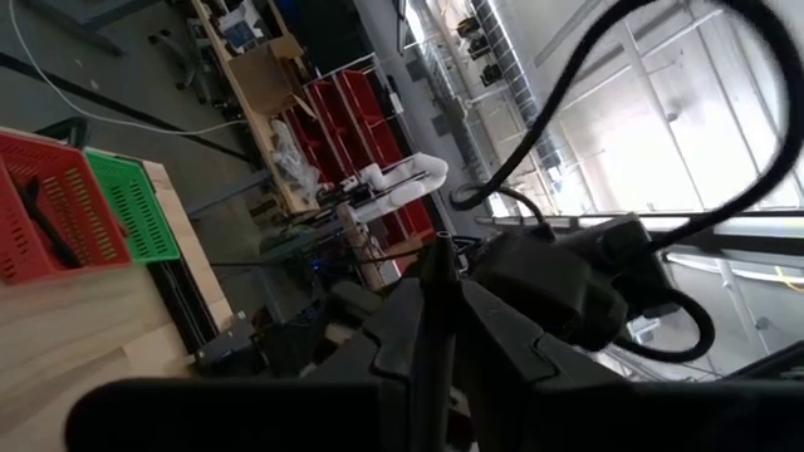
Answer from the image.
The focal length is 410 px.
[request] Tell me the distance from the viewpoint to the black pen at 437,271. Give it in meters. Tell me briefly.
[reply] Close to 0.102 meters.
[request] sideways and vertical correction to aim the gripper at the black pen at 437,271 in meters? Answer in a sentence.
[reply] Shift it 0.002 meters left and 0.011 meters up.
